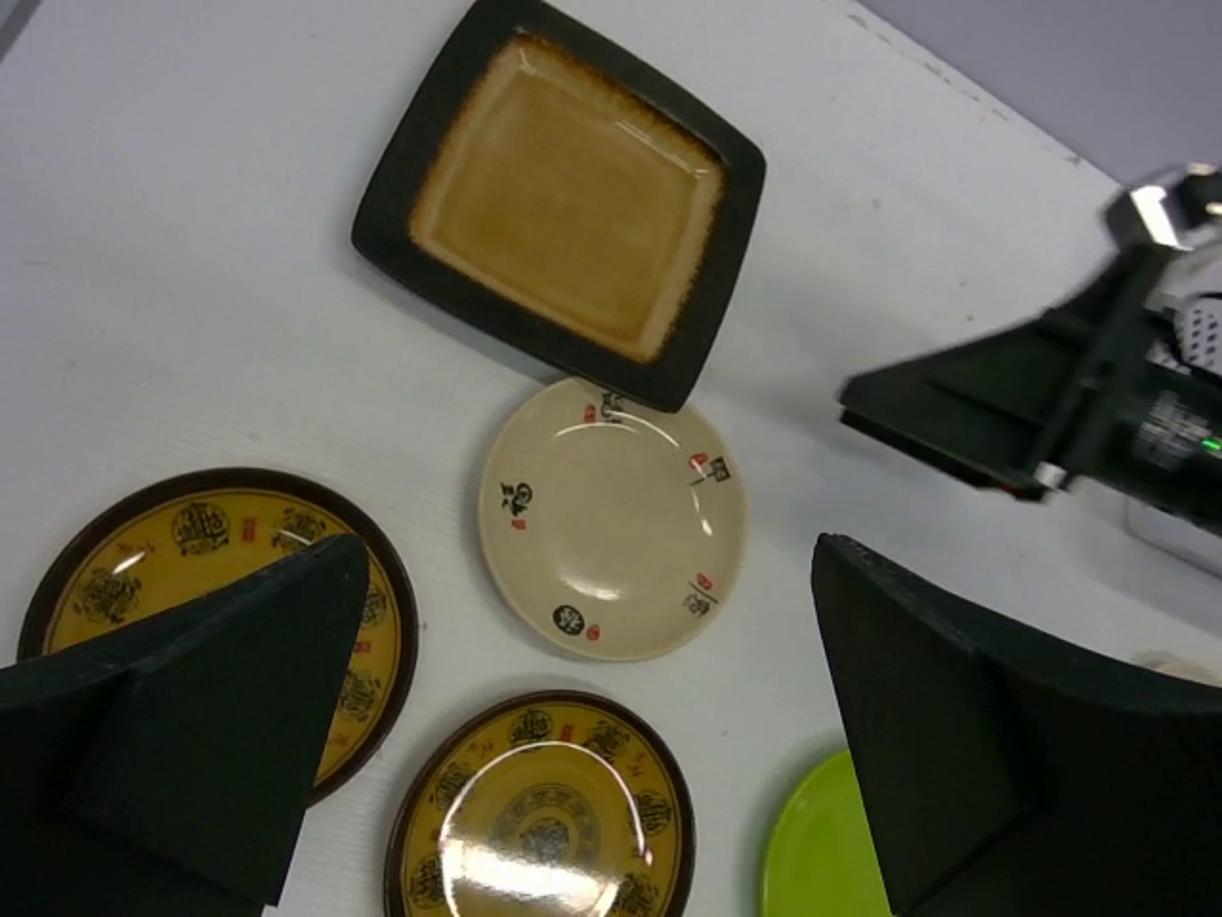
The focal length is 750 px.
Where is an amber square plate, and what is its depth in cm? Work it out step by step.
Location: (562, 199)
Edge pixels: (409, 111), (731, 285)
Apparent span = sqrt((731 - 409)^2 + (285 - 111)^2) = 366 px
Real span ≈ 19.7 cm
Depth = focal length * real span / apparent span = 750 * 19.7 / 366 = 40.4 cm
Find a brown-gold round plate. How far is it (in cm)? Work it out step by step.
Location: (548, 810)
Edge pixels: (403, 804), (690, 804)
Apparent span = 690 - 403 = 287 px
Real span ≈ 14.0 cm
Depth = focal length * real span / apparent span = 750 * 14.0 / 287 = 36.6 cm
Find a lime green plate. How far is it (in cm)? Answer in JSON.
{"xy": [821, 870], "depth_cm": 40.3}
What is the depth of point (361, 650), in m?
0.335
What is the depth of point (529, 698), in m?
0.349
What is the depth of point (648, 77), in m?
0.438
